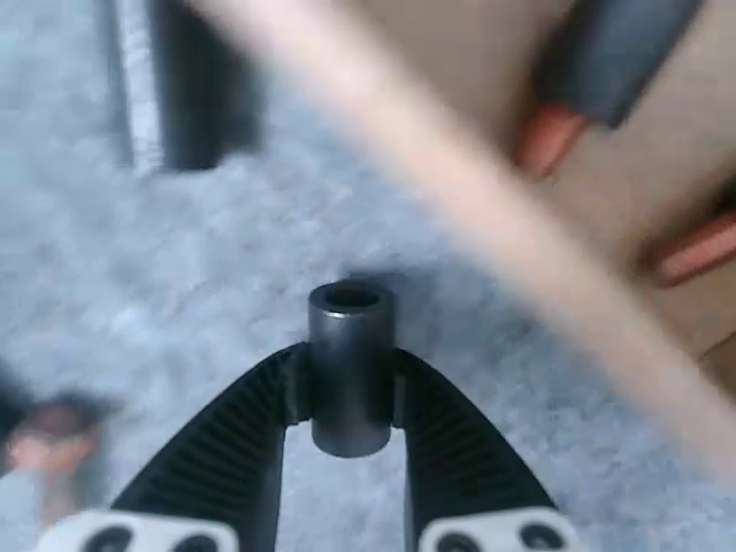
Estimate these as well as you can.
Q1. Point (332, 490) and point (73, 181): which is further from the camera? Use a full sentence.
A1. From the camera's viewpoint, the farther of point (332, 490) and point (73, 181) is point (332, 490).

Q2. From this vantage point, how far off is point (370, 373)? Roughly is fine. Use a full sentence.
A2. The scene depth at point (370, 373) is 106 mm.

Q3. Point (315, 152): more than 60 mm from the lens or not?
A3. yes

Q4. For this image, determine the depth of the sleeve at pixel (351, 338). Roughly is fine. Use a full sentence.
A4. The sleeve at pixel (351, 338) sits 102 mm from the camera.

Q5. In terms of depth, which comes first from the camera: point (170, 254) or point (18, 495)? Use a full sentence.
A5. In the depth comparison of point (170, 254) and point (18, 495), the closer one is point (170, 254).

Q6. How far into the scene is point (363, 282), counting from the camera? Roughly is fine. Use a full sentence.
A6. The picture puts point (363, 282) at a depth of 121 mm.

